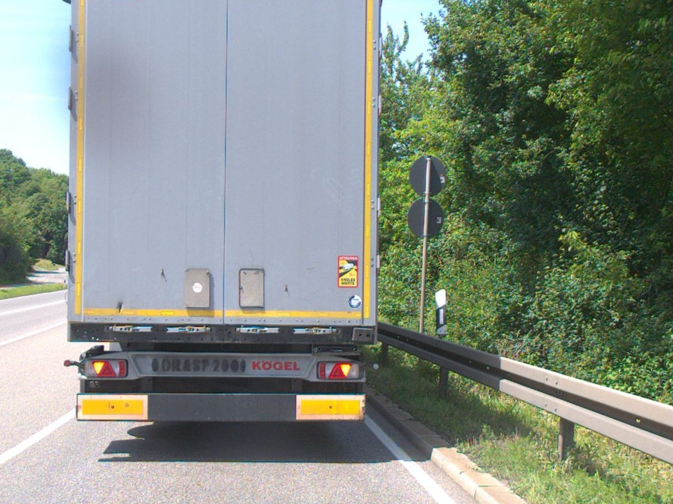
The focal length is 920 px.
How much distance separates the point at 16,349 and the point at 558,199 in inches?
426

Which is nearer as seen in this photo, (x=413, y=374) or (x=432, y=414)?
(x=432, y=414)

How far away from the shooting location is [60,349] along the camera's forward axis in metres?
18.4

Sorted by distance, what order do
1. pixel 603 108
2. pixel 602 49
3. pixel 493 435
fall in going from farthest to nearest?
1. pixel 603 108
2. pixel 602 49
3. pixel 493 435

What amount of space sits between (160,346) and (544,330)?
346 inches

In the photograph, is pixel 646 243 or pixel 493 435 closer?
pixel 493 435

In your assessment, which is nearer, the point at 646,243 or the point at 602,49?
the point at 602,49

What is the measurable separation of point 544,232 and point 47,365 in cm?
846

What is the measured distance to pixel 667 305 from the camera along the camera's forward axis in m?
12.0

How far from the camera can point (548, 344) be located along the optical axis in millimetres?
14808

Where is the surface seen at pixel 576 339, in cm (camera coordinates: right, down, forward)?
(351, 123, 1386)

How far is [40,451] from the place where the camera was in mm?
7797

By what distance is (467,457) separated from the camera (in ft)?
24.9

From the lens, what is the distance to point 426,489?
694 cm

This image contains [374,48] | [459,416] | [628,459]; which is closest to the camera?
[628,459]

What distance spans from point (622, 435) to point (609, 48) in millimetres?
6756

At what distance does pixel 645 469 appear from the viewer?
6.91 meters

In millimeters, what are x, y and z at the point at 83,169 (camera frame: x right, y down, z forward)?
(-2036, -638, 7338)

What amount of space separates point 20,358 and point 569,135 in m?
9.99

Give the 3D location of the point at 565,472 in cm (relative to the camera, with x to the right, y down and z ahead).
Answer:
(167, 154, 689)

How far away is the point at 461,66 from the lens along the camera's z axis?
15.4 metres

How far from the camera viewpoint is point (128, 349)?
31.7ft

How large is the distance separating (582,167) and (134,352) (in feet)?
25.7
